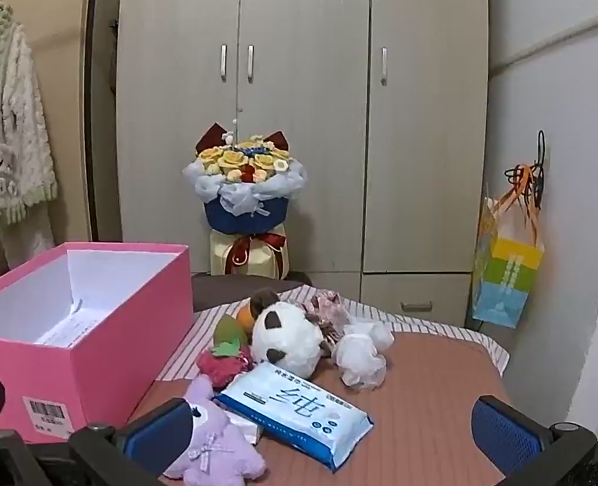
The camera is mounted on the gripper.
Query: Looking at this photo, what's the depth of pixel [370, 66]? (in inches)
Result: Around 44.3 inches.
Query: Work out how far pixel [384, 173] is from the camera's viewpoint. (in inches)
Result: Around 47.3 inches.
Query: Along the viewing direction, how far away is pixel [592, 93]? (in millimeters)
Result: Around 640 millimeters.
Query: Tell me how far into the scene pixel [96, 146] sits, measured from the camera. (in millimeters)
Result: Around 1326 millimeters.
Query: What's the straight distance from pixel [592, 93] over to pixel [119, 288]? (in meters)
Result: Around 0.855 meters.
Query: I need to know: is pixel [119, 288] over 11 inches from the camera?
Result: Yes.
